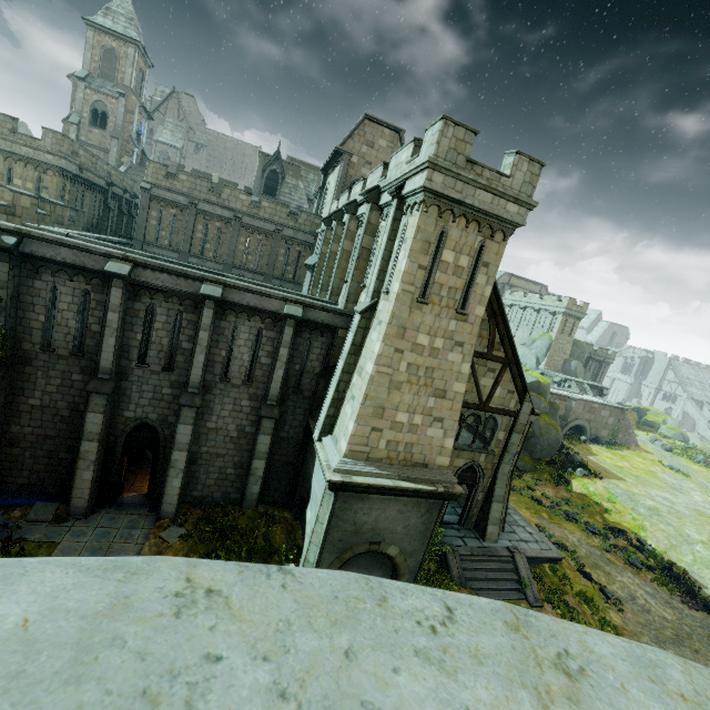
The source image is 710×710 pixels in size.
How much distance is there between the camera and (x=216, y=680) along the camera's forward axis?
0.95 m

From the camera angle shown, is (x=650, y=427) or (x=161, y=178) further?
(x=650, y=427)

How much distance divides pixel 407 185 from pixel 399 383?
22.5 feet

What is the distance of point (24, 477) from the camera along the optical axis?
1395cm

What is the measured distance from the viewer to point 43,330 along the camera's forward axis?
13211 millimetres

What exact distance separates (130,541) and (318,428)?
326 inches

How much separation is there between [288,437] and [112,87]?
49459 millimetres

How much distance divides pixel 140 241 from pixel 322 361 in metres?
19.6

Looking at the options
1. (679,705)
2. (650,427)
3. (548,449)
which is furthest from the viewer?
(650,427)

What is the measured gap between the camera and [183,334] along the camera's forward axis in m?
14.5

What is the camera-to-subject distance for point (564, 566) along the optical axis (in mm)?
18656

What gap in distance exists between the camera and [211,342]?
14836 mm

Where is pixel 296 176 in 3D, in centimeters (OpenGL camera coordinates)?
(-756, 2312, -4609)

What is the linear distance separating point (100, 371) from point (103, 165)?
24.8 meters

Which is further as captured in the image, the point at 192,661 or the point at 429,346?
the point at 429,346

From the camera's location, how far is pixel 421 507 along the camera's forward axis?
13352 mm

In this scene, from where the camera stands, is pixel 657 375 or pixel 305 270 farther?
pixel 657 375

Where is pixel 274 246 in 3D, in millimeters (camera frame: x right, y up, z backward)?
(-6546, 8803, -28891)

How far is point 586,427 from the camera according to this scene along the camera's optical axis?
43094mm

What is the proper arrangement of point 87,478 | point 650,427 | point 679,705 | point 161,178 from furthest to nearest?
1. point 650,427
2. point 161,178
3. point 87,478
4. point 679,705

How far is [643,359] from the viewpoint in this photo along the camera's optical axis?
79125 mm

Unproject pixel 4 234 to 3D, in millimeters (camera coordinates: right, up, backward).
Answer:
(-11731, 4034, -11898)

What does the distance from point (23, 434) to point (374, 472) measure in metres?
13.5
